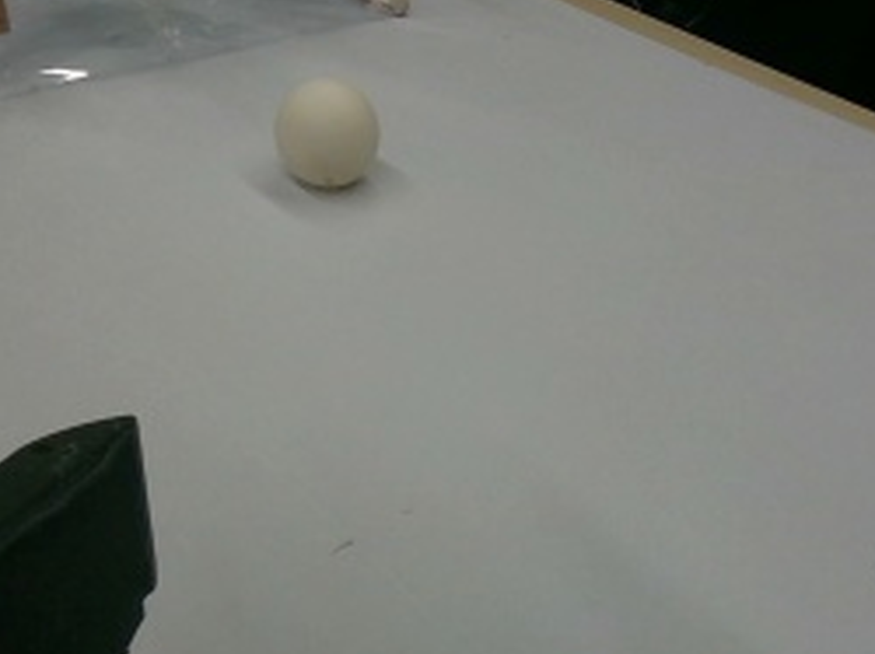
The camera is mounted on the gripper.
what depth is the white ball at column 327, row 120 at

27.6 centimeters.

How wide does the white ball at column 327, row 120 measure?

3.6 centimeters.

